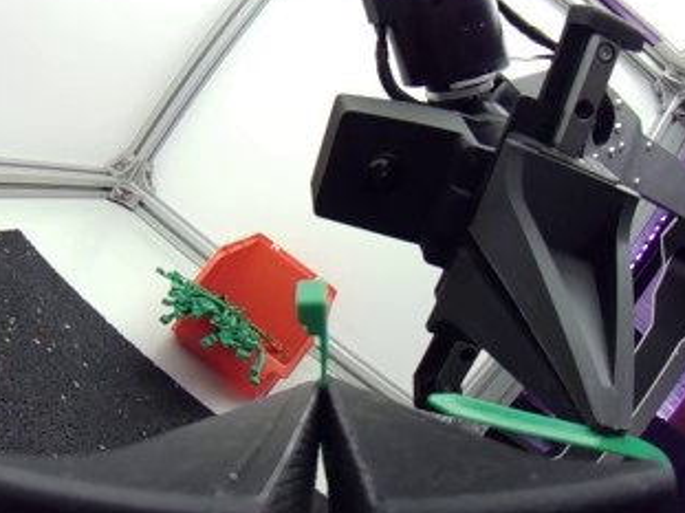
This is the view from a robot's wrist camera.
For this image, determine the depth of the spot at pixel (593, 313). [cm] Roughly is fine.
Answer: The camera is 12 cm from the spot at pixel (593, 313).
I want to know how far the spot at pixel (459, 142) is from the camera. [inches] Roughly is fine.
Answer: Around 7 in.
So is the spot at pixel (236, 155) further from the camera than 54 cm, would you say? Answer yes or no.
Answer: yes
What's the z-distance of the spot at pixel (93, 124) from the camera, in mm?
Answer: Approximately 677 mm.
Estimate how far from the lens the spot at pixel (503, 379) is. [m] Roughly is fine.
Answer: Estimated at 0.79 m.
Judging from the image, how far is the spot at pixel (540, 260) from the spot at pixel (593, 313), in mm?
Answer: Somewhere around 24 mm.
